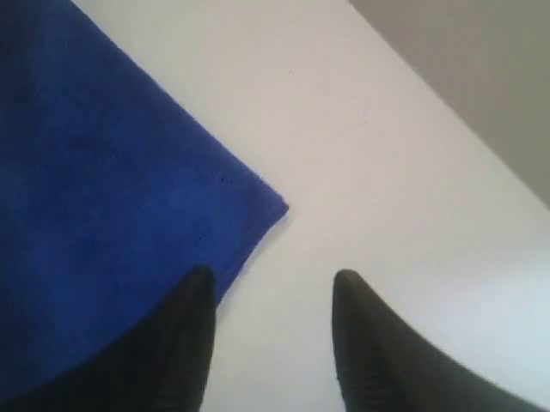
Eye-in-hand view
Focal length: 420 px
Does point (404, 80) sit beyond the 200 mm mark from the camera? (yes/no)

Yes.

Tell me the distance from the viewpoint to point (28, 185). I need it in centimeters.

16.5

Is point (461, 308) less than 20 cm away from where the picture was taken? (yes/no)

No.

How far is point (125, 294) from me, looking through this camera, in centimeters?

16.5

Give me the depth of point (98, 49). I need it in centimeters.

21.0

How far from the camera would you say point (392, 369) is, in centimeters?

7.1

